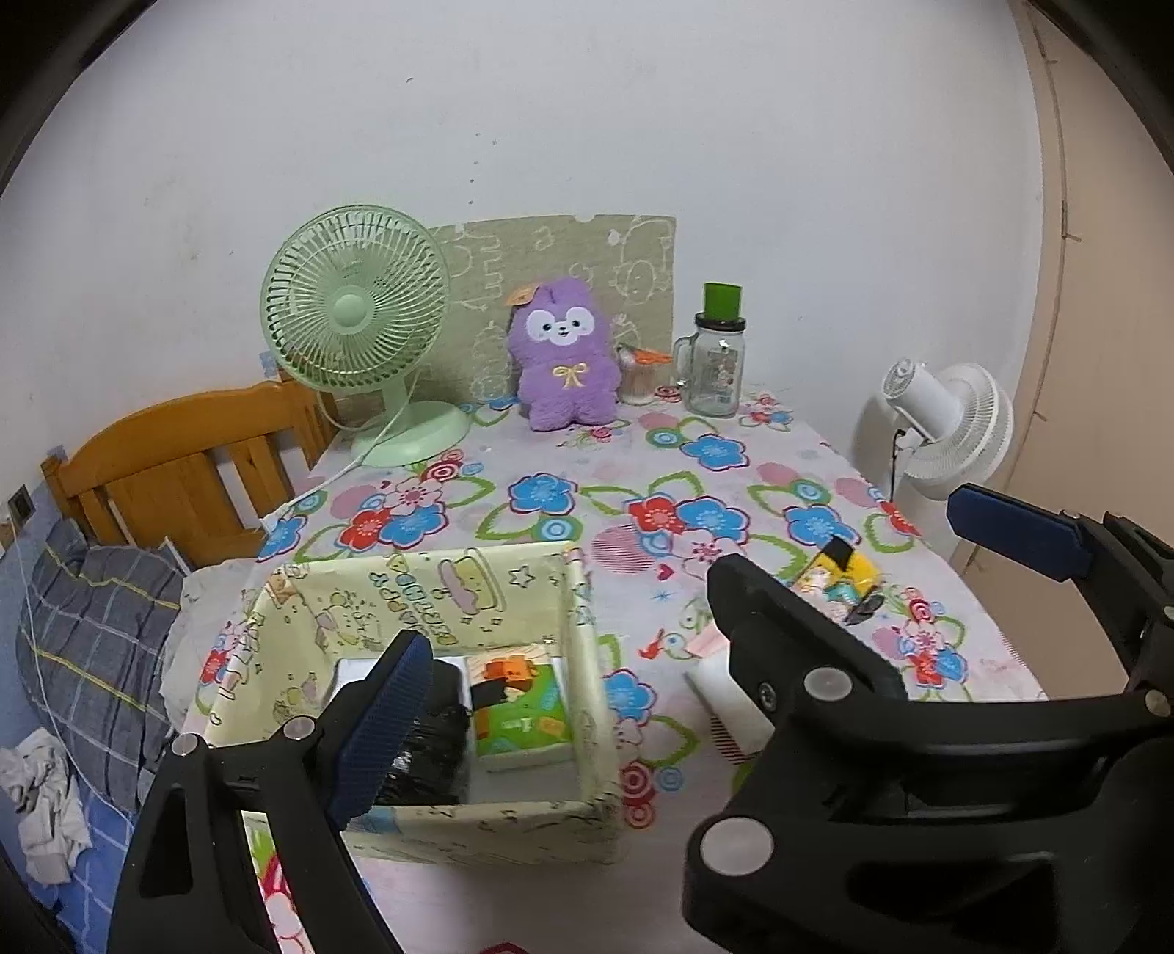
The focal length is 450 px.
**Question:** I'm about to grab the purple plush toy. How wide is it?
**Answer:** 125 millimetres

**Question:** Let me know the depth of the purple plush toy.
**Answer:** 563 millimetres

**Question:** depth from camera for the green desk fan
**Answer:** 371 millimetres

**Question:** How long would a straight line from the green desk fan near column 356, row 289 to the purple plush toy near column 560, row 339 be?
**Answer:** 274 millimetres

